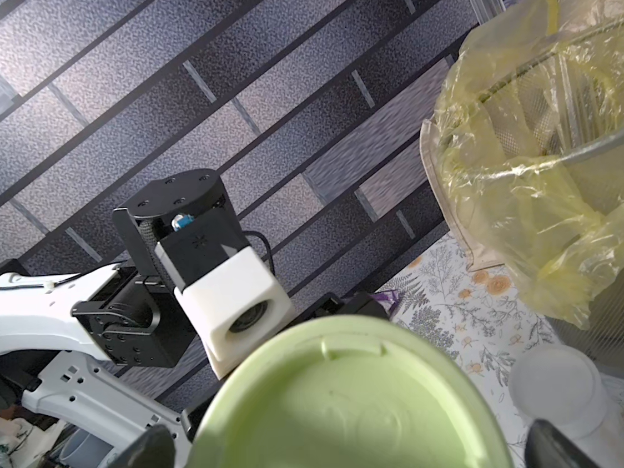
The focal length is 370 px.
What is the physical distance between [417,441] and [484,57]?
1.312ft

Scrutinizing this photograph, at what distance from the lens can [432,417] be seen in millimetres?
92

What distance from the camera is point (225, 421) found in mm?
97

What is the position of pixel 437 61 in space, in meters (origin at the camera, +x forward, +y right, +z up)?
(0.705, 0.248, 0.312)

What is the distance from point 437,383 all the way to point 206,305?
0.286 ft

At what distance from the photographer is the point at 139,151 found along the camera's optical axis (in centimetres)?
65.8

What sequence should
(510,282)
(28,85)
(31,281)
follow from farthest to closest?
1. (28,85)
2. (510,282)
3. (31,281)

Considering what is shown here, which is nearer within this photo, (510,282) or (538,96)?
(538,96)

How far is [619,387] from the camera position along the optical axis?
35.9 cm

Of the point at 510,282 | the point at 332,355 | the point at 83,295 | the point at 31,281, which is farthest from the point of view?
the point at 510,282

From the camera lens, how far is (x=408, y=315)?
64.6 cm

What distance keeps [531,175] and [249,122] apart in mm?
519

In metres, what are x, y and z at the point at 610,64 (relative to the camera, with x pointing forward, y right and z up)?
(0.351, 0.304, 0.160)

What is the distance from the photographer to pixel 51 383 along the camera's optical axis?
421mm

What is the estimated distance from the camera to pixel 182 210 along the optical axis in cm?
21.4

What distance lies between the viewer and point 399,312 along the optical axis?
66.9cm

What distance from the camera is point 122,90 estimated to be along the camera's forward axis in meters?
0.628

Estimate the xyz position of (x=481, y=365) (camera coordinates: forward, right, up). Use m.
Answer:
(0.480, 0.227, -0.164)

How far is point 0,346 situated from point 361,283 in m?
0.591

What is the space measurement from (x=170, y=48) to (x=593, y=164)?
0.615 meters

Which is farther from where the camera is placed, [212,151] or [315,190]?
[315,190]

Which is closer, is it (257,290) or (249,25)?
(257,290)

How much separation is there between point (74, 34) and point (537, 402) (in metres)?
0.729
